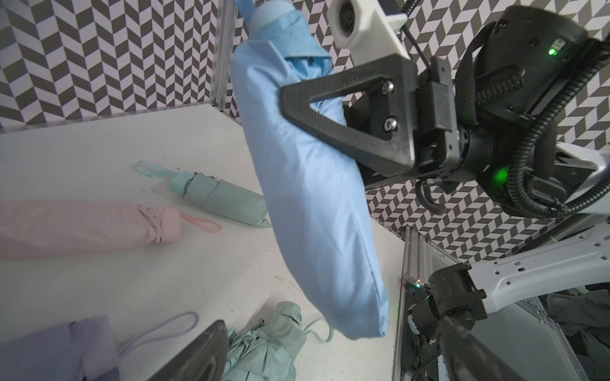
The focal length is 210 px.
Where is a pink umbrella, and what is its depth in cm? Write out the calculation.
Position in the image: (82, 223)
Opposite edges: (109, 202), (111, 250)
Size in the image = sqrt((111 - 109)**2 + (250 - 202)**2) = 48 px
Real size ~ 6.0 cm
Distance = focal length * real size / size in the image = 210 * 6.0 / 48 = 26.2 cm
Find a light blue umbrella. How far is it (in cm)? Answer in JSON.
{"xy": [280, 29], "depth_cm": 11.4}
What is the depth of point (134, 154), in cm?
40.8
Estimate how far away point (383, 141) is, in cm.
12.4
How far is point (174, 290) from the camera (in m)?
0.289
